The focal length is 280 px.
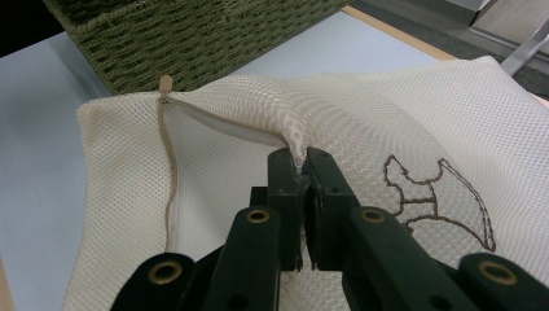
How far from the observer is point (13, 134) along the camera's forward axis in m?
0.331

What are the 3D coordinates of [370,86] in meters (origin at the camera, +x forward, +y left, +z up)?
(0.323, -0.111, 0.079)

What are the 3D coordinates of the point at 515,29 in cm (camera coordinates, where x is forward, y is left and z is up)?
(125.5, -108.4, 56.5)

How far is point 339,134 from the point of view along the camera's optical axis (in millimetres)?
168

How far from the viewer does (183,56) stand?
304mm

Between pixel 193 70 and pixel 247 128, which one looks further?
pixel 193 70

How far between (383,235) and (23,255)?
32.3 centimetres

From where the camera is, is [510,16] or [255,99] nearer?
[255,99]

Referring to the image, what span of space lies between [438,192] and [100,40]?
0.290m

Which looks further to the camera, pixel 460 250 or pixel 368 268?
pixel 460 250

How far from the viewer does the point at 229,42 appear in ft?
1.088

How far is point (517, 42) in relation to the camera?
121.5 cm

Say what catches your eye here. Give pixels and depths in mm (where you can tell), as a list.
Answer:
- basket (196, 39): 302 mm
- mesh bag (363, 109)

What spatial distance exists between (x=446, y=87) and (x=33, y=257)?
44.6cm

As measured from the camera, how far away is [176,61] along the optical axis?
303 mm

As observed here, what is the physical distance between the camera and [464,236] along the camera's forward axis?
0.495 ft

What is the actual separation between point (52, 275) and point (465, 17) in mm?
1726

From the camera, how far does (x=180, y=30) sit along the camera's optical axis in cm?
28.5
